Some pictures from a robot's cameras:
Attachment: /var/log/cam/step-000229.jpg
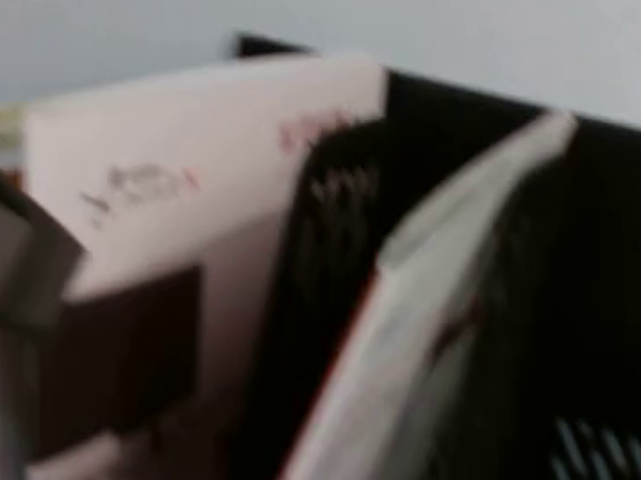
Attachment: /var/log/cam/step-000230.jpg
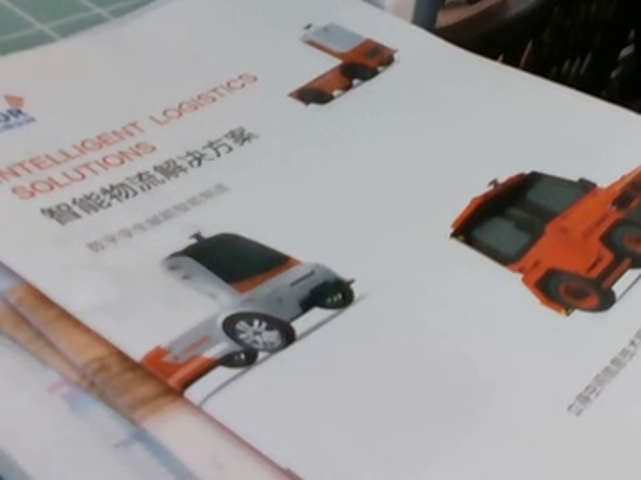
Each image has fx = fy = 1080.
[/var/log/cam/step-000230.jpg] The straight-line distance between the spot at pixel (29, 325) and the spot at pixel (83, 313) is 17mm.
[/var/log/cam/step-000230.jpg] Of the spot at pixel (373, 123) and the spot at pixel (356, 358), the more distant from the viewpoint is the spot at pixel (373, 123).
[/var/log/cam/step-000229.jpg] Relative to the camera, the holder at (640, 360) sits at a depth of 442mm.
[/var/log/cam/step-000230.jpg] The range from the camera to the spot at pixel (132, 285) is 342mm.
